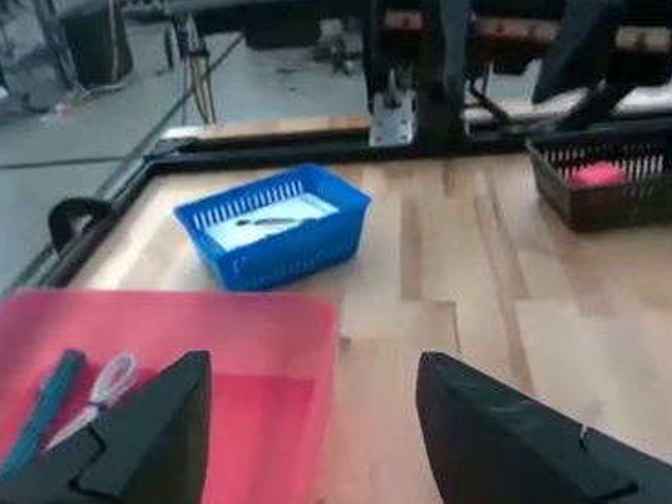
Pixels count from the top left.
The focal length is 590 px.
the surface at x=73, y=307 depth (from camera)	0.431 meters.
the pink bin seen at x=276, y=395 range from camera	0.409 meters.
measured distance the surface at x=671, y=380 to the surface at x=42, y=95	4.406 meters.
camera depth of the surface at x=415, y=115	0.710 meters.
